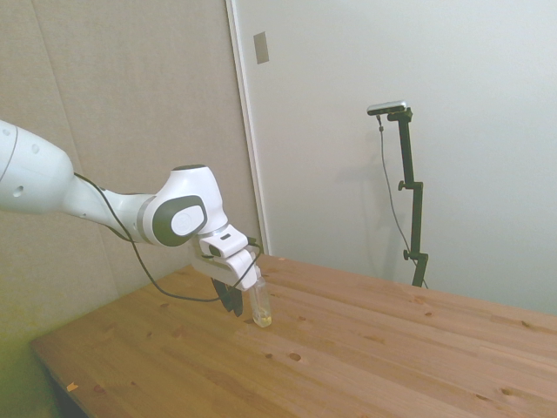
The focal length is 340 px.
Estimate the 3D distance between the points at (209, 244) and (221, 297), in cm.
17.6
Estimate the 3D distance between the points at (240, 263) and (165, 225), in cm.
16.3
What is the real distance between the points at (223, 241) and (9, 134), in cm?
36.9
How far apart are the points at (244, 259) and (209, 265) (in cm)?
11.4
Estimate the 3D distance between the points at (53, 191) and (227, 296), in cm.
44.8
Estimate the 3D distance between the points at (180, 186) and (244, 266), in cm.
19.4
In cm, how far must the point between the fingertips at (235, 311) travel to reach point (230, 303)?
2.3
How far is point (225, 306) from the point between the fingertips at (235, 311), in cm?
2.5
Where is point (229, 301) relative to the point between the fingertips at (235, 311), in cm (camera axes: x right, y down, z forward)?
-1.5, -2.0, 0.8
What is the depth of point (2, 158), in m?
0.40
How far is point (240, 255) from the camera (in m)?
0.67
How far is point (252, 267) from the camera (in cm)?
68.2
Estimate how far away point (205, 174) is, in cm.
65.9
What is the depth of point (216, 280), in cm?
76.8
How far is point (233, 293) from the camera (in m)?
0.73
